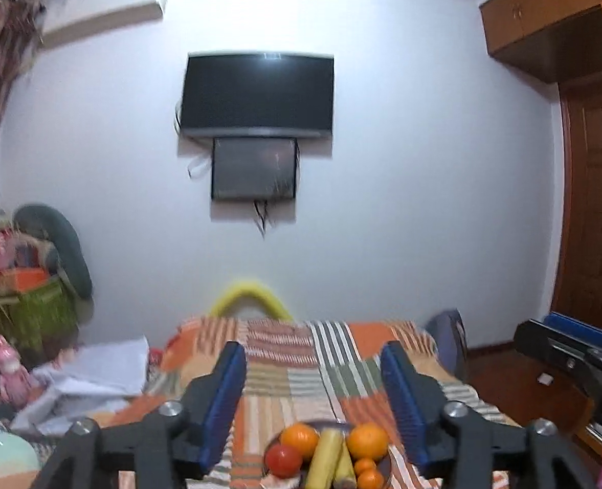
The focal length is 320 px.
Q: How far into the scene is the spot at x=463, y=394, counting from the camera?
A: 58.9 cm
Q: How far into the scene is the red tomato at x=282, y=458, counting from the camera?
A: 34.0 cm
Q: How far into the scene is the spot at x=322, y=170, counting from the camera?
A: 151.9 cm
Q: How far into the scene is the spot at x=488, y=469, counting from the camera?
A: 5.6 cm
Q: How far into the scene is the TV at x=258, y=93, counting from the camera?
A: 135.3 cm
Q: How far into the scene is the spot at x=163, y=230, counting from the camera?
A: 146.0 cm
